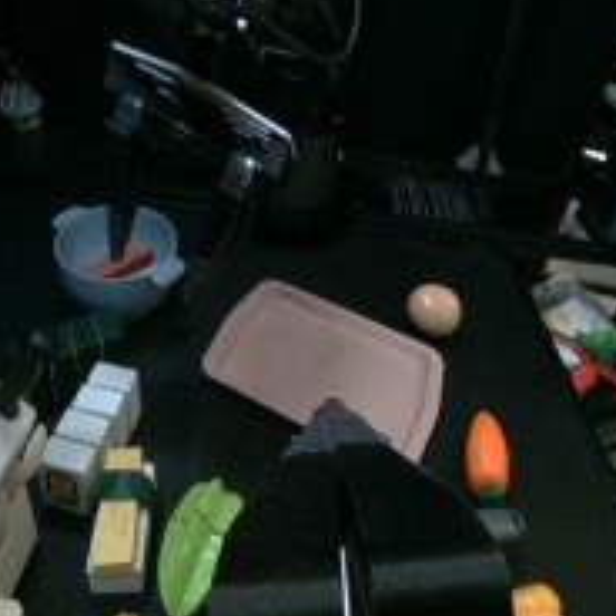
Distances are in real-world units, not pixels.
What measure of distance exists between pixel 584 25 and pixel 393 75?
31.1 centimetres

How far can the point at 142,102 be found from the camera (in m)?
0.35

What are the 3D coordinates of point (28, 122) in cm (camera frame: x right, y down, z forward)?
(-45.3, -22.5, 87.1)

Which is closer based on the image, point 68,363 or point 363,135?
point 68,363

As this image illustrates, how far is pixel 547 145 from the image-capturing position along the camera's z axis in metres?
0.95

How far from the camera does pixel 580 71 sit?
0.89 metres

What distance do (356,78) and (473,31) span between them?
0.20 metres

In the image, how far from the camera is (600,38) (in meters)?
0.86

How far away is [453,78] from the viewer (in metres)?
0.93

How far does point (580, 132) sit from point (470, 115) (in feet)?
0.64

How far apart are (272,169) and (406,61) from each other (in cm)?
64.9

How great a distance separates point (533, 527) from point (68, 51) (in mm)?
877

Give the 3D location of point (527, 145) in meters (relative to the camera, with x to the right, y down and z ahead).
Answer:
(0.397, -0.220, 0.952)

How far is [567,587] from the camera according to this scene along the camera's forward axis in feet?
1.36

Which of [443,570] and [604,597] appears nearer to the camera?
[443,570]

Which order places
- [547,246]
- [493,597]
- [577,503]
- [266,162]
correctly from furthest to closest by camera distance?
[547,246] → [577,503] → [266,162] → [493,597]

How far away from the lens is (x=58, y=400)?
0.48 m

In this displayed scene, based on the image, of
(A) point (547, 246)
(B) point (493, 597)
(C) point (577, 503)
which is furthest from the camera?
(A) point (547, 246)

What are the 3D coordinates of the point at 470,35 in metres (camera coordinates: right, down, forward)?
(0.274, -0.344, 0.897)

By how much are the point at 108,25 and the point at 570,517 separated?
2.785 feet

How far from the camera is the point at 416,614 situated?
63mm

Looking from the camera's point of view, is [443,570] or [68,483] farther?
[68,483]

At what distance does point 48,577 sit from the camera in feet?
1.22
